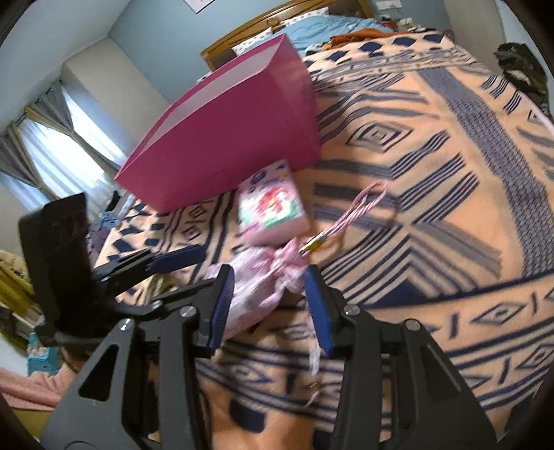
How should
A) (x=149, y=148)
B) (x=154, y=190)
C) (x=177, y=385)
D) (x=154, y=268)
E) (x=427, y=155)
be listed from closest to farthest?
1. (x=177, y=385)
2. (x=427, y=155)
3. (x=154, y=268)
4. (x=149, y=148)
5. (x=154, y=190)

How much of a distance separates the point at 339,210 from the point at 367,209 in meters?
0.025

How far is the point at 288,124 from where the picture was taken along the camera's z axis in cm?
16.7

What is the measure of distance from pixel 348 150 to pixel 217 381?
23.4 cm

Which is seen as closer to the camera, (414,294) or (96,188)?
(414,294)

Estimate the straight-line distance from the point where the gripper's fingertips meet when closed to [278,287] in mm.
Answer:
13

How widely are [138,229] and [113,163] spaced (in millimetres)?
2490

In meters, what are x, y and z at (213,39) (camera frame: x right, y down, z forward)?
(-0.588, -1.920, 1.638)

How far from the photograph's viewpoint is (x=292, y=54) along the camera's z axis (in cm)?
22.4

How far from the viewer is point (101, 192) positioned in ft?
6.633

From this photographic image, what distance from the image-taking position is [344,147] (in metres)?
0.193

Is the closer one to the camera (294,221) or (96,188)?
(294,221)

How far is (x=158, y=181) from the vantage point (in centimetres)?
25.8

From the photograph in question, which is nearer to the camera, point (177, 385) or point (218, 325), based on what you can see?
point (177, 385)

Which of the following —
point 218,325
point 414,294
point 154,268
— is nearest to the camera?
point 218,325

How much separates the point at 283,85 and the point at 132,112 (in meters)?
2.804

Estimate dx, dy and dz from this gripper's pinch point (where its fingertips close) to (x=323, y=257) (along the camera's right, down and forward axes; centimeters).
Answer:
(3.8, -0.8, 1.9)

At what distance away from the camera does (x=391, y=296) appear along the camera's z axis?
0.107 meters

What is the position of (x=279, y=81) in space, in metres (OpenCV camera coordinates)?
(0.009, -0.109, 0.147)

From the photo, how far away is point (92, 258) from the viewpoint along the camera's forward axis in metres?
1.563

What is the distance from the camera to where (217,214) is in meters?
0.243

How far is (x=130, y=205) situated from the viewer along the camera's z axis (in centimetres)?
49.8

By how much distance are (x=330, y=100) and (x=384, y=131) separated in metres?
0.116

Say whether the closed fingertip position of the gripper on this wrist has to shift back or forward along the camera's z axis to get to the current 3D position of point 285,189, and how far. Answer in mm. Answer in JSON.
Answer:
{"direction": "forward", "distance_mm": 39}

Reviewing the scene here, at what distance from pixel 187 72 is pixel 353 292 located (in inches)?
112.47

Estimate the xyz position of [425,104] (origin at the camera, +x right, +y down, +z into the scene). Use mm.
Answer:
(171, -123, 161)

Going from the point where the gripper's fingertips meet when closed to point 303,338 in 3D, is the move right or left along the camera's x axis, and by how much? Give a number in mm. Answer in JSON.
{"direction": "right", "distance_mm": 21}
